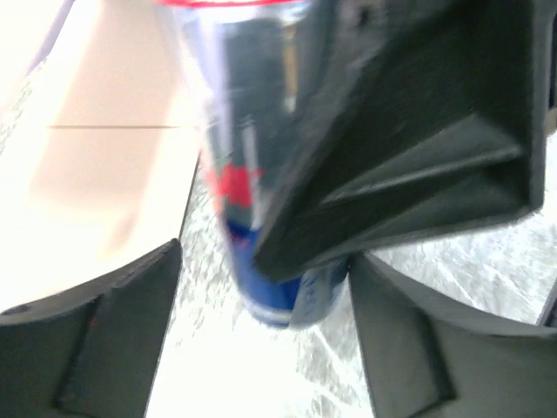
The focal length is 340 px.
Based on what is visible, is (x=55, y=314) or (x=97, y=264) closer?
(x=55, y=314)

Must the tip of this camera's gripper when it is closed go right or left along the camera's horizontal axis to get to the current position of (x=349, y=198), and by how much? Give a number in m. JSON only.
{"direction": "right", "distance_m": 0.024}

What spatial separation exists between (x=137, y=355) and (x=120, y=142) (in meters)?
0.34

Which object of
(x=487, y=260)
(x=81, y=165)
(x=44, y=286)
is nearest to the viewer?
(x=487, y=260)

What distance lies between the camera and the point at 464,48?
65mm

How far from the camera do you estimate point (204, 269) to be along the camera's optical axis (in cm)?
34.4

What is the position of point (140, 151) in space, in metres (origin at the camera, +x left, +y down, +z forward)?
(0.155, -0.068, 0.384)

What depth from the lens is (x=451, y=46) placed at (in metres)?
0.07

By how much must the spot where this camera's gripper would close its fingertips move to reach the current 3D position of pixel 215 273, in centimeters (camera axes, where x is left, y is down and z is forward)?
(5.6, 4.4, 19.1)

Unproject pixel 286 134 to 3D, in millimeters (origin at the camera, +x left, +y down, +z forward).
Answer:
(-2, -19, 86)

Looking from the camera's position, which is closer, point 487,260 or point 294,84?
point 294,84

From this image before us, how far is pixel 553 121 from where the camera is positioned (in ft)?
0.28

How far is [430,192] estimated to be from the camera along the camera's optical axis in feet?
0.30

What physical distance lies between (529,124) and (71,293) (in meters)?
0.11

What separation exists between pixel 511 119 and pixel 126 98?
17.27 inches

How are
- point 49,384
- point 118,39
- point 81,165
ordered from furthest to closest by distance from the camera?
point 118,39
point 81,165
point 49,384

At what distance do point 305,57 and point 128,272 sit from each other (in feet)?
0.27

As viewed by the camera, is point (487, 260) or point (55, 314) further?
point (487, 260)

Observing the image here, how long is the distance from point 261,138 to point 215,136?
1.4 cm

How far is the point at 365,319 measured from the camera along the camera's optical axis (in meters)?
0.12

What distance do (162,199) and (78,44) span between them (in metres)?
0.30

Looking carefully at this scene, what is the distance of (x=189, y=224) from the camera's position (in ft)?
1.20

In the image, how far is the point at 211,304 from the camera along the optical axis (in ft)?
1.08

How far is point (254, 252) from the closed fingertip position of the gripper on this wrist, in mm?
44

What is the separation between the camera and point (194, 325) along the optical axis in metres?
0.32

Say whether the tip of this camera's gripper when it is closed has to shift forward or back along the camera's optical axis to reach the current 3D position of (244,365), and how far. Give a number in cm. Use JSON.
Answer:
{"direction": "forward", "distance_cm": 15.3}

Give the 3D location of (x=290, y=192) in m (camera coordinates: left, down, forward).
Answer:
(-0.003, -0.004, 0.084)
